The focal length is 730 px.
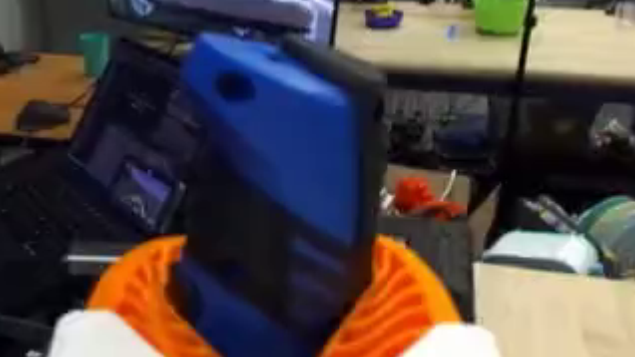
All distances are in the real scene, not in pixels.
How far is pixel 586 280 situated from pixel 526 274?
0.07 metres

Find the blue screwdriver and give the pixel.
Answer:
[274,190]

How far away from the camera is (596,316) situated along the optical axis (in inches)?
31.52

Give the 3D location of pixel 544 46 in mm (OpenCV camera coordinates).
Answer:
(669, -392, 2256)

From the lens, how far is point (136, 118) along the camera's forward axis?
967 mm

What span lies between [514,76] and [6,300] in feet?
5.17

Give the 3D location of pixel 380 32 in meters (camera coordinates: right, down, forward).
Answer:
(0.195, -0.463, 2.362)

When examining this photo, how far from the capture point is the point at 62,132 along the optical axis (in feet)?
4.78

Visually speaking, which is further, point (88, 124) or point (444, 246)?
point (88, 124)

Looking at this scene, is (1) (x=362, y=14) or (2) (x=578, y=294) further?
(1) (x=362, y=14)

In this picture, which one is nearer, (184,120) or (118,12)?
(184,120)

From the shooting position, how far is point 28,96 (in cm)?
165.7

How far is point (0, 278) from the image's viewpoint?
82.2 centimetres

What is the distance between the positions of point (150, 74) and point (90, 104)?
0.391ft

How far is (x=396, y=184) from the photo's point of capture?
1275mm

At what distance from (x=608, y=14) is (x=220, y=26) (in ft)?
5.56

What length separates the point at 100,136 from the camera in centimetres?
99.7

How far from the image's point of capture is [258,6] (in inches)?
58.29
